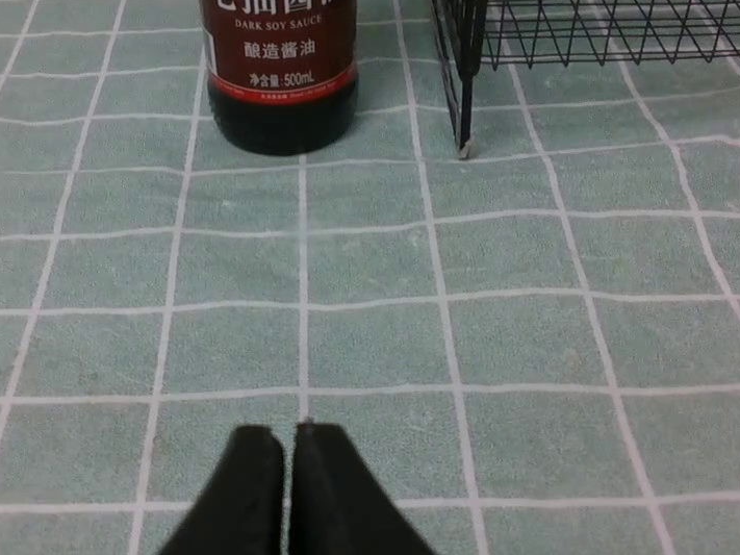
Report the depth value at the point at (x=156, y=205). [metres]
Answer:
0.384 m.
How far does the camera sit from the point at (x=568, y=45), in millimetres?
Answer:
474 mm.
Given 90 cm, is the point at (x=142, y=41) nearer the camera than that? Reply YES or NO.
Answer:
YES.
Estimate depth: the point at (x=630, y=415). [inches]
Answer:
12.3 in.
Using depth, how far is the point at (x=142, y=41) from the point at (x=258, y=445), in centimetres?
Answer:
41.4 cm.
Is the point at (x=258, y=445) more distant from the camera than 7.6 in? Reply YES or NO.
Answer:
NO.
